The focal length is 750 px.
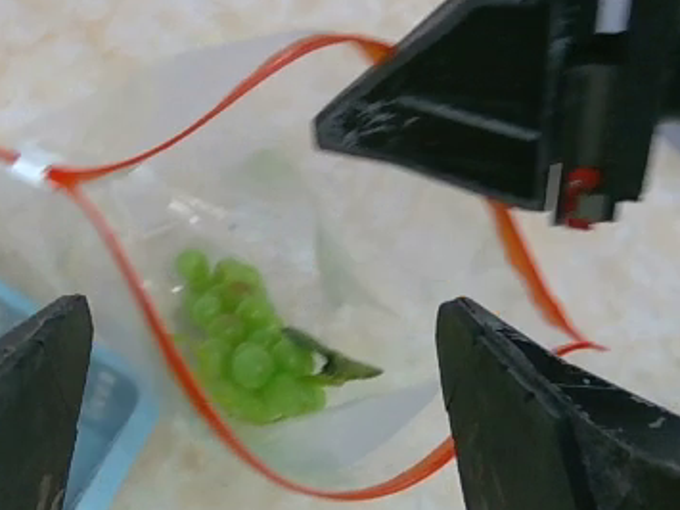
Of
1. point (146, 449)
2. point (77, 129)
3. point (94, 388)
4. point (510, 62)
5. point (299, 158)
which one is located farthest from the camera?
point (299, 158)

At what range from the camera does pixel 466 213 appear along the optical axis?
1.844 ft

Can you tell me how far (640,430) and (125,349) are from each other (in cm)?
36.2

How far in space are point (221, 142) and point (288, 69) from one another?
0.10 m

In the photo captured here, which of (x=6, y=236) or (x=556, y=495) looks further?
(x=6, y=236)

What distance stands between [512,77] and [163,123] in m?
0.33

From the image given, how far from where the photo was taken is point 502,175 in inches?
9.01

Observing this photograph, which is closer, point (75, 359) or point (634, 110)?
point (75, 359)

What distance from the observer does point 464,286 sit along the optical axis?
0.53 m

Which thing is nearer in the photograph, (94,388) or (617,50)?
(617,50)

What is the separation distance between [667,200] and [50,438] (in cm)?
62.9

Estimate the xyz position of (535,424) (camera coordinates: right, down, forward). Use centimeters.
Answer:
(2.5, 2.2, 10.0)

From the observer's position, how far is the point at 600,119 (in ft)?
0.63

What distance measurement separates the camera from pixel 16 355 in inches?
4.22

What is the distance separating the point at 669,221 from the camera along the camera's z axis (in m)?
0.65

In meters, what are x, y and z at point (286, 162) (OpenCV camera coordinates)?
(-0.038, -0.065, 0.522)

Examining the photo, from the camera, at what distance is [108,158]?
46.9 cm

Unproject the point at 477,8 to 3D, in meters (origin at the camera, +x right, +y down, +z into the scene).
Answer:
(0.036, -0.065, 0.199)

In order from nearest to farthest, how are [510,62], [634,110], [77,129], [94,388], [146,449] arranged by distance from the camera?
[634,110]
[510,62]
[94,388]
[146,449]
[77,129]

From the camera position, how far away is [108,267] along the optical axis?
17.03 inches

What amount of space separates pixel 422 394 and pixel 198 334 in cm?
14.7

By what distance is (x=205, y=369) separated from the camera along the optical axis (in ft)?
1.21

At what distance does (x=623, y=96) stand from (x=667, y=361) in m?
0.43
